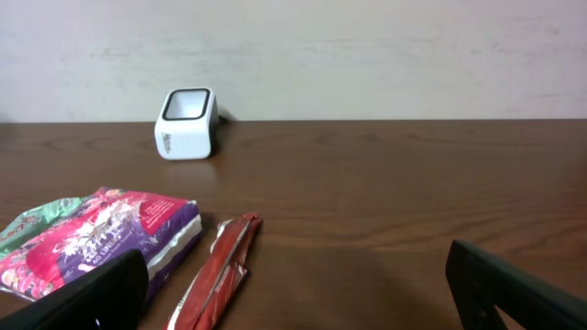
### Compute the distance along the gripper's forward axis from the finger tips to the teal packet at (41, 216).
approx. 18.2 centimeters

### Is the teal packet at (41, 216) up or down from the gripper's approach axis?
down

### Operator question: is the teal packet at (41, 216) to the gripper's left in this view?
yep

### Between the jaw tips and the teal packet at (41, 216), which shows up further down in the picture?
the jaw tips

